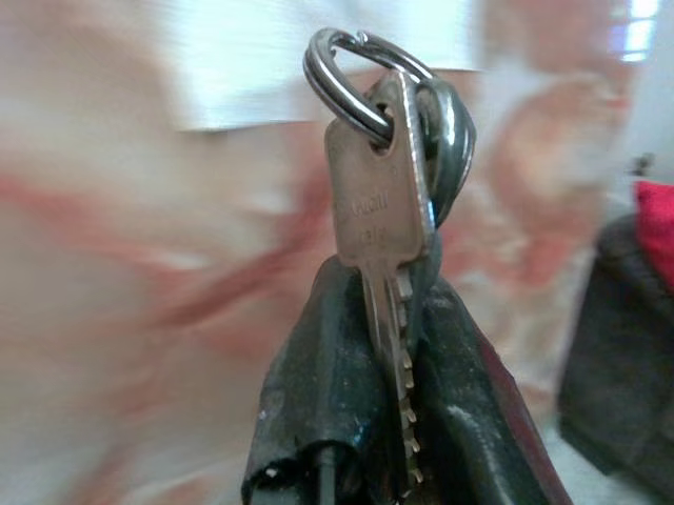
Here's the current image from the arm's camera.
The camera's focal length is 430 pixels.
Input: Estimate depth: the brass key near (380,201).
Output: Around 6.6 cm.
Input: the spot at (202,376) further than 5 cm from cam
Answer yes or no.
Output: Yes.
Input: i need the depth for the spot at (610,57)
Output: Around 18.8 cm.
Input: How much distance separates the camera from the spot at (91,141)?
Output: Around 8.5 cm.
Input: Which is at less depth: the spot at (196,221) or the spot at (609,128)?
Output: The spot at (196,221).
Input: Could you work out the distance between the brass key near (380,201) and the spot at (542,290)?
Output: Around 19.3 cm.
